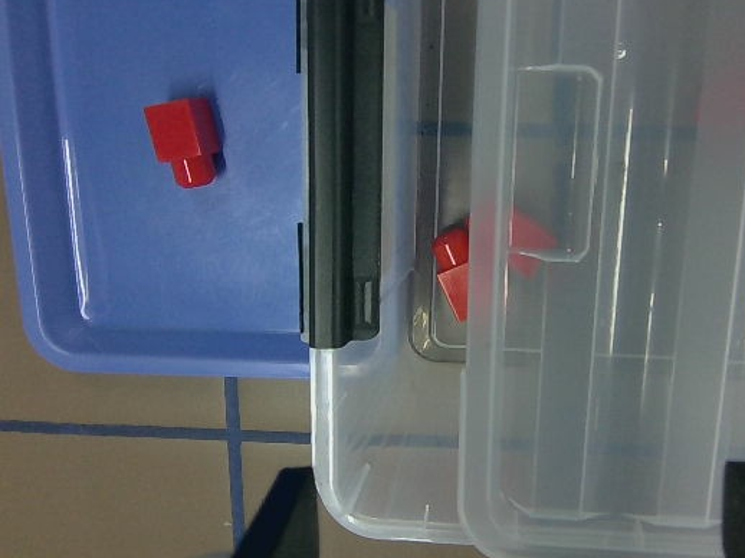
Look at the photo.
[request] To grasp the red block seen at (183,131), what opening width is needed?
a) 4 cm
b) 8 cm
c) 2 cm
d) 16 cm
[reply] a) 4 cm
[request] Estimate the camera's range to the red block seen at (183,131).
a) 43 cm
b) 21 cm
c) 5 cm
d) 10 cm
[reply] a) 43 cm
